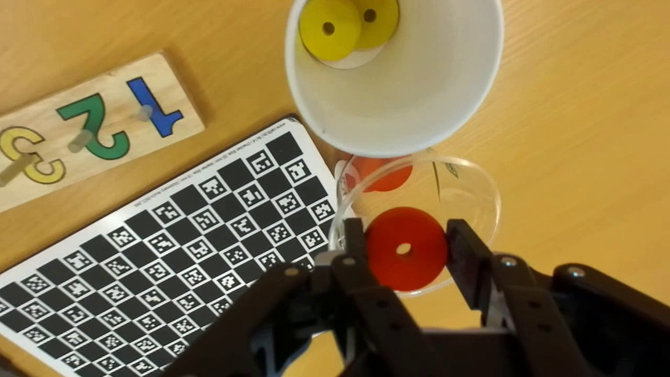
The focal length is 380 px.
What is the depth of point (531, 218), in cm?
36.5
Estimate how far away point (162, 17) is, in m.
0.225
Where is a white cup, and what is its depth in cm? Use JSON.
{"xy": [419, 104], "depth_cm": 20.3}
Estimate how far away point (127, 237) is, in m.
0.288
